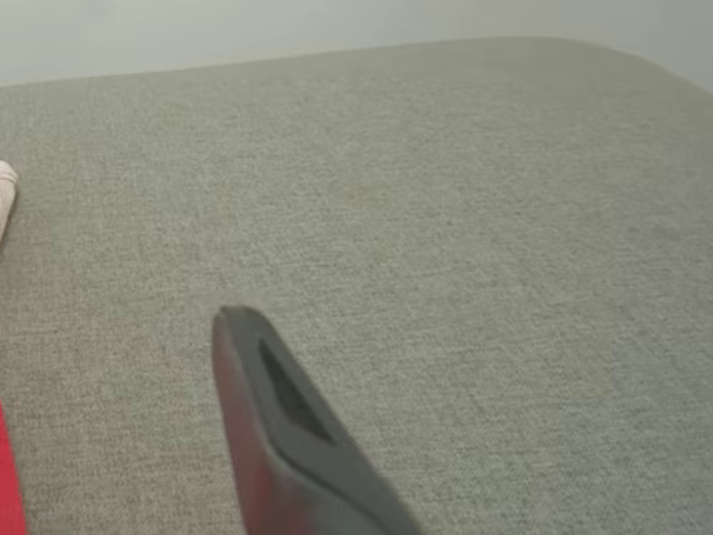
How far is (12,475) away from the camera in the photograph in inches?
7.08

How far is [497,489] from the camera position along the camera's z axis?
22.1cm

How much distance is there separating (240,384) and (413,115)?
323 millimetres

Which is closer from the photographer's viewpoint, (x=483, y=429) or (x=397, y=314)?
(x=483, y=429)

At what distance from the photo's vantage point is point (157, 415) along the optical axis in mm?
219

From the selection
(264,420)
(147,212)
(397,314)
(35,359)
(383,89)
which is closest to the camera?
(264,420)

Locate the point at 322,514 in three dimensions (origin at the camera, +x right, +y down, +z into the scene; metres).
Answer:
(-0.003, 0.024, 0.082)

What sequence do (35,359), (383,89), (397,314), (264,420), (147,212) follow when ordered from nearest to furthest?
(264,420) → (35,359) → (397,314) → (147,212) → (383,89)

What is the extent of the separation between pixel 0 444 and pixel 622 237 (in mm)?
231

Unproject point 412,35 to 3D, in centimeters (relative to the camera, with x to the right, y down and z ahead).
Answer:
(4.0, -17.9, 68.8)

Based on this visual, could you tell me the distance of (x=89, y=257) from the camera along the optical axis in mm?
275

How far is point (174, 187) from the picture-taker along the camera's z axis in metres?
0.322

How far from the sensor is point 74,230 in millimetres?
288

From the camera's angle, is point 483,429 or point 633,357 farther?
point 633,357

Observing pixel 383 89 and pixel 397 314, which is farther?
pixel 383 89

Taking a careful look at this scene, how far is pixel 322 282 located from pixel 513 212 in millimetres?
88

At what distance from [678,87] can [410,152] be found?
0.639ft

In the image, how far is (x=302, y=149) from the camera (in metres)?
0.363

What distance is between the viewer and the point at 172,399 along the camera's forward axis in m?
0.225

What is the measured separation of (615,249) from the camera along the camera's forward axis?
1.048 feet

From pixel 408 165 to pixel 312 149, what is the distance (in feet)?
0.132

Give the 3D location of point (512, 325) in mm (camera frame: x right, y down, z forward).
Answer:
(45, 18, 275)

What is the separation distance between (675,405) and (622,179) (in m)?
0.135
